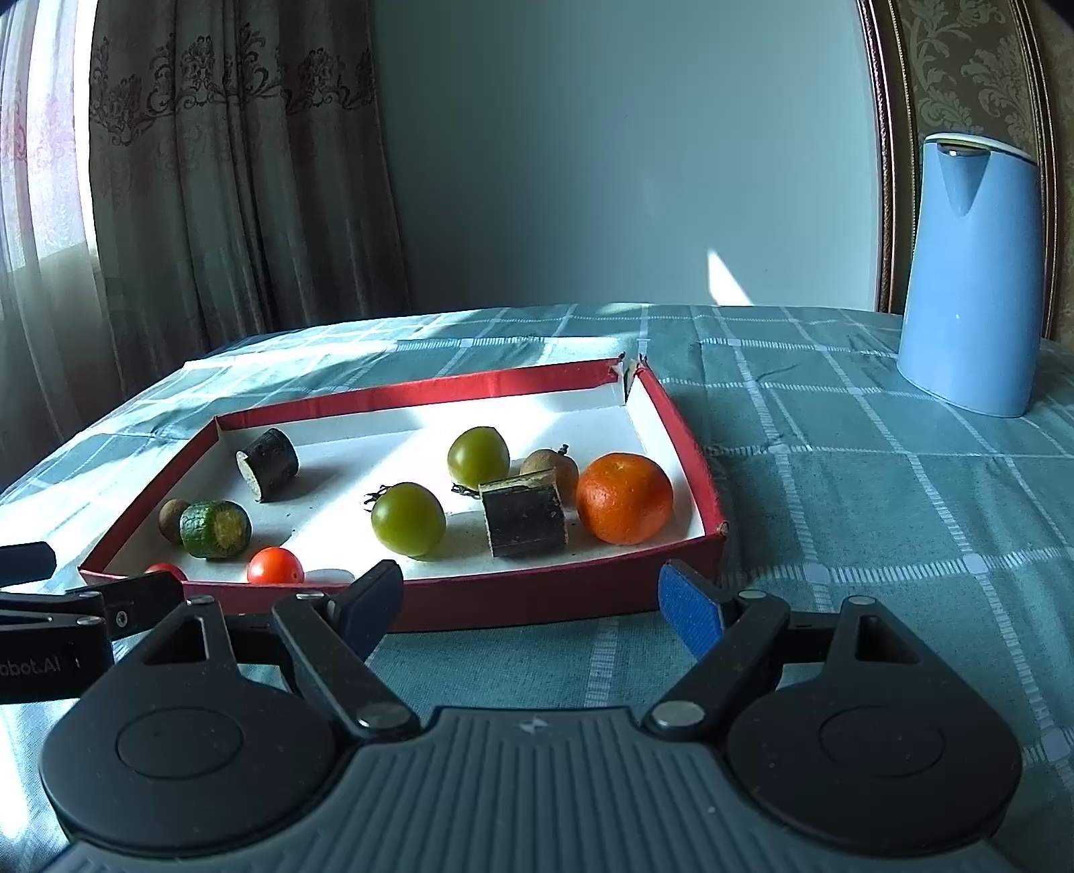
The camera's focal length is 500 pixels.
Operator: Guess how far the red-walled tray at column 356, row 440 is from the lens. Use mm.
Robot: 343
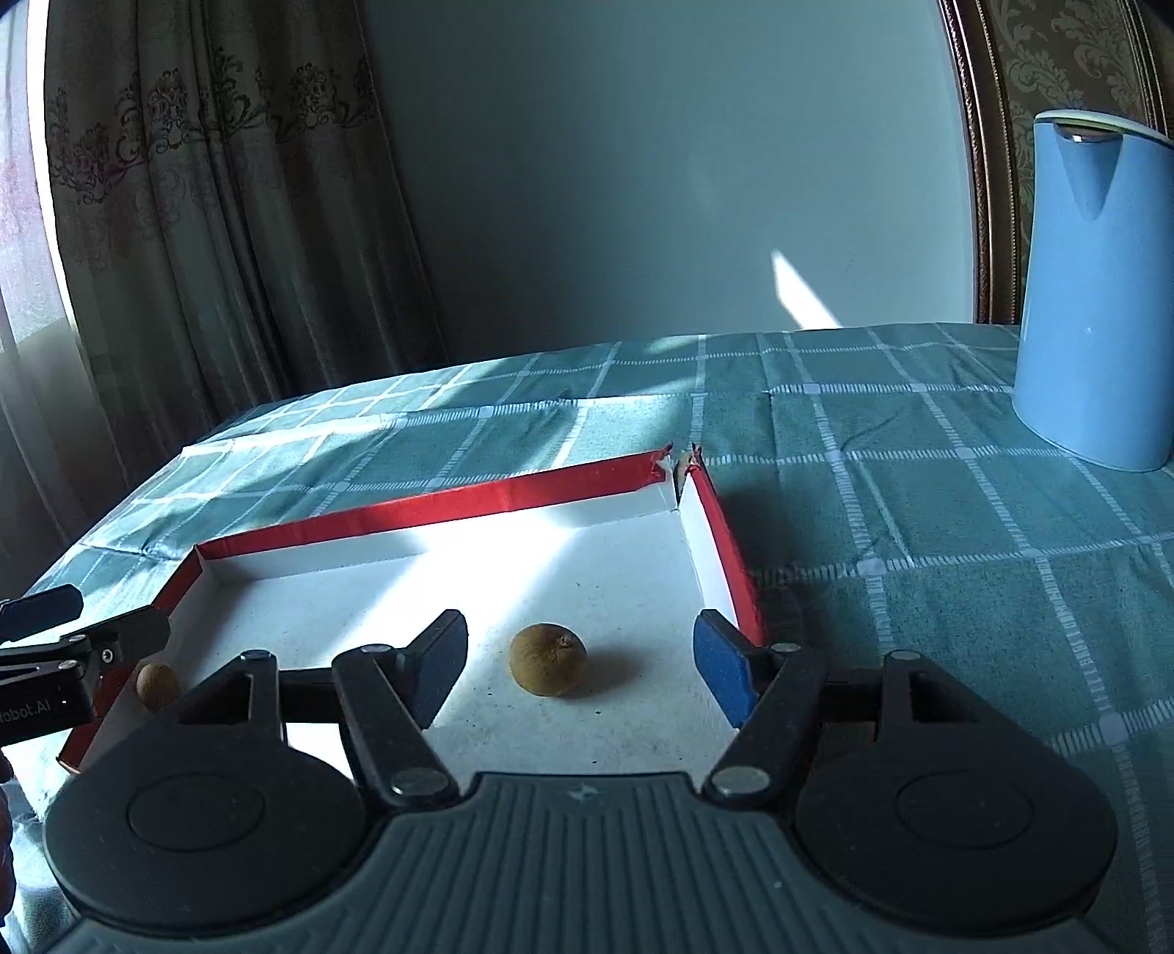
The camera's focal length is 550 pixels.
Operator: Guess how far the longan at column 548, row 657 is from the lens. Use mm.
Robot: 198
